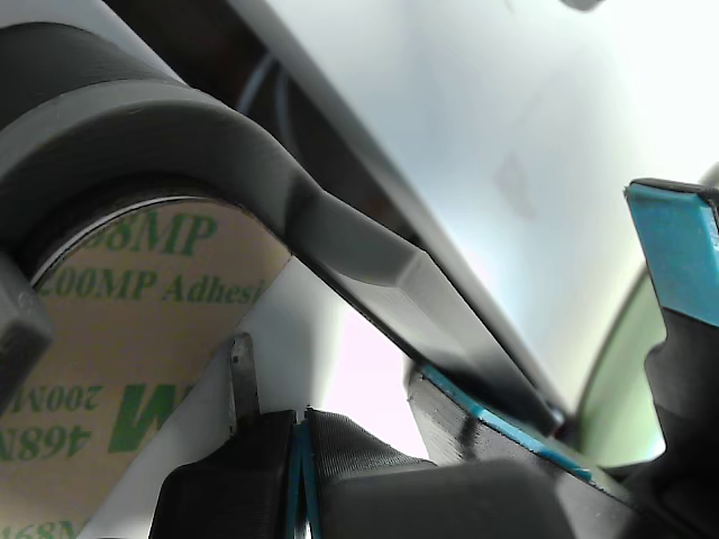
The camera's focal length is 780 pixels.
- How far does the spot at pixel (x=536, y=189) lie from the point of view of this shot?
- 0.349 metres
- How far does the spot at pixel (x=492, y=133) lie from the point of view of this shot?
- 0.306 metres
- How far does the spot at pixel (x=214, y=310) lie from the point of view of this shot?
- 0.101 metres
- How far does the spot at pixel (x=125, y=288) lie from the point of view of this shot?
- 0.089 metres
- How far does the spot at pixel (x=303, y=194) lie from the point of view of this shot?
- 0.112 metres
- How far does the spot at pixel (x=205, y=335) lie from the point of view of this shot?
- 0.102 metres
